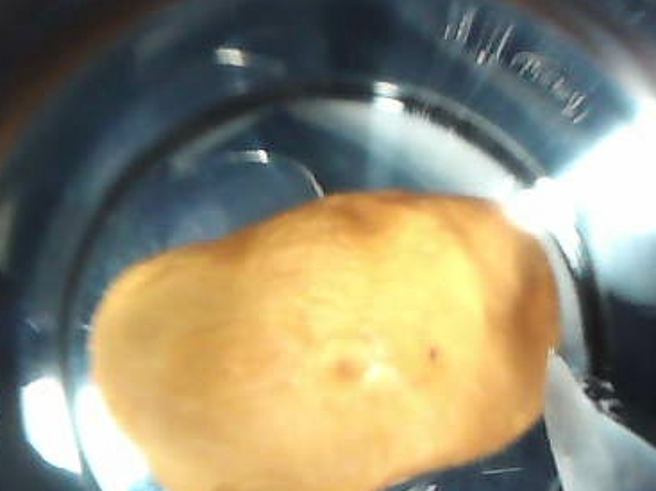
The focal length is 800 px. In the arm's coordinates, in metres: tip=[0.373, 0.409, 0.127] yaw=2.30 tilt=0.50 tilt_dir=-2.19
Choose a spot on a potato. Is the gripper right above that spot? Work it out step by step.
Potato: pixel (329, 345)
Spot straight below the gripper: (277, 388)
Offset right in the image ≈ 0.009 m
Offset up in the image ≈ 0.008 m
Image right, in the arm's axes = (cos(yaw), sin(yaw)) = (cos(2.30), sin(2.30)) = (-0.666, 0.746)
Image up, in the arm's axes = (-sin(yaw), cos(yaw)) = (-0.746, -0.666)
Move = offset right × image right + offset up × image up = 0.009 × (-0.666, 0.746) + 0.008 × (-0.746, -0.666) = (-0.012, 0.001) m
Goal = tip + move = (0.373, 0.409) + (-0.012, 0.001) = (0.361, 0.410) m
Distance to move = √((-0.012)² + 0.001²) = 0.012 m
Lined up (within 0.02 m)? 0.012 < 0.02, so yes
